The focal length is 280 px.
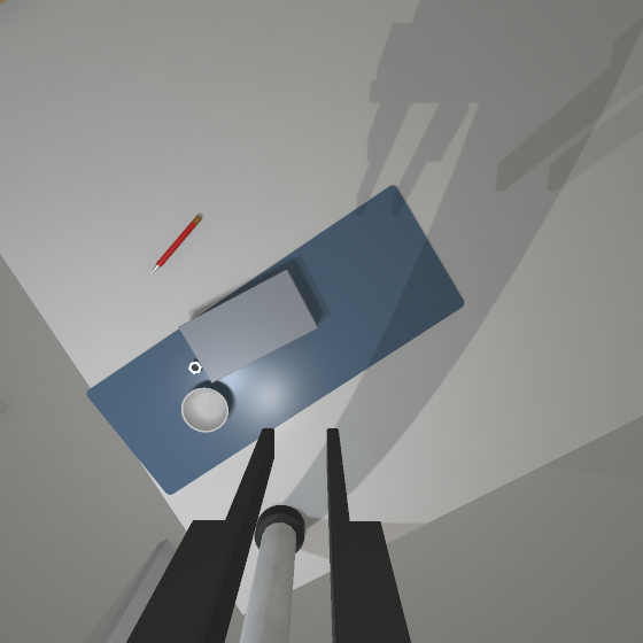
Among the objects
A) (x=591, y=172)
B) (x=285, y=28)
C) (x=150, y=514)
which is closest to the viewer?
(x=285, y=28)

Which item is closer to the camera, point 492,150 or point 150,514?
point 492,150

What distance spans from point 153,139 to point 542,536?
7.822ft

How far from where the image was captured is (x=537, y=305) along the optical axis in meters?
0.476

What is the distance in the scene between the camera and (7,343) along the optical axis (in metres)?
1.332

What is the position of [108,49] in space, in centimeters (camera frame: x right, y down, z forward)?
(-31.9, -40.6, 41.2)

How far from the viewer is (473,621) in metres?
1.592

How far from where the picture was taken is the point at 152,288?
1.492ft

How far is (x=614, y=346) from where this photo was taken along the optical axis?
488 mm

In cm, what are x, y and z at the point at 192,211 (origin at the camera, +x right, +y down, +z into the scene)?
(-20.8, -17.6, 44.2)

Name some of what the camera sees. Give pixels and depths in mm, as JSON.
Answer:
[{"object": "bowl", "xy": [204, 410], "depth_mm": 475}, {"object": "pen", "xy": [177, 243], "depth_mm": 439}, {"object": "box", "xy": [249, 326], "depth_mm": 426}, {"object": "nut", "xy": [194, 370], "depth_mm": 464}]

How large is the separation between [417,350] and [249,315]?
29.0 centimetres

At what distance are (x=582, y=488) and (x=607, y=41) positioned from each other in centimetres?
199.2

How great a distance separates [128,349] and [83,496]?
5.222 feet

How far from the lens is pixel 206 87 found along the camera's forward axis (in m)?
0.421

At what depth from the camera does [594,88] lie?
43.6 cm

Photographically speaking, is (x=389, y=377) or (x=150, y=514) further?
(x=150, y=514)

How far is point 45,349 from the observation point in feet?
4.398
